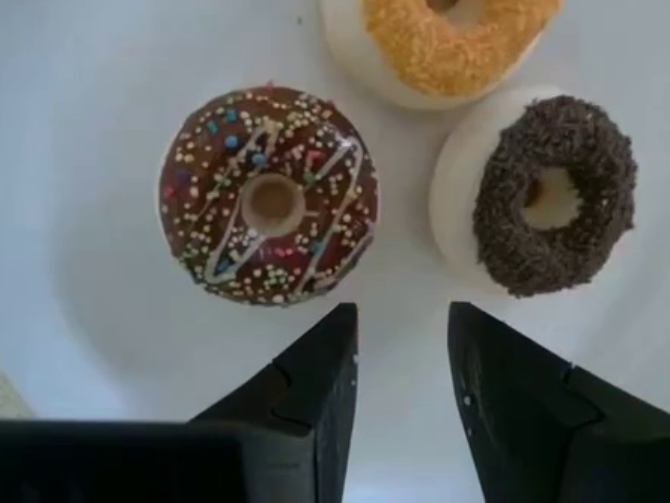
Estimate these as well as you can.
Operator: If each object's y is its pixel distance from the top edge of the image, which is nearer zero, the orange donut @ [459, 14] or the chocolate sprinkled donut @ [271, 193]?
Robot: The orange donut.
Operator: Split the photo with one vertical cut so the chocolate sprinkled donut @ [271, 193] and the orange donut @ [459, 14] land in different parts: is the chocolate sprinkled donut @ [271, 193] in the left or right part?
Robot: Left.
Operator: Cropping slivers off the image's upper edge, which object is lost sooner, the orange donut @ [459, 14] or the dark chocolate-crumb donut @ [550, 193]?
Robot: The orange donut.
Operator: If I want to set a napkin beside the chocolate sprinkled donut @ [271, 193] on the side facing the dark chocolate-crumb donut @ [550, 193], which side of the chocolate sprinkled donut @ [271, 193] is that in the image, right or left?
Robot: Right.
